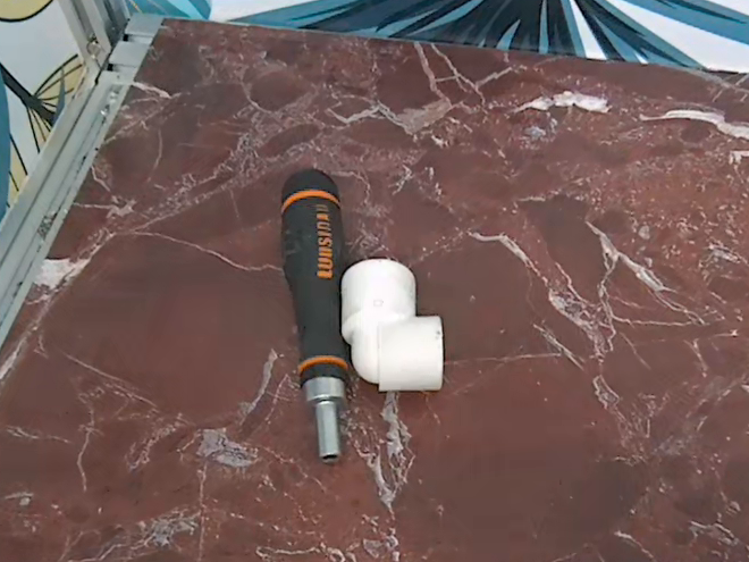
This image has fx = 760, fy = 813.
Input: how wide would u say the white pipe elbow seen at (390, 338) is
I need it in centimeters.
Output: 4.9 centimeters.
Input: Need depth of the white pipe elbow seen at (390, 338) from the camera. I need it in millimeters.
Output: 364 millimeters.
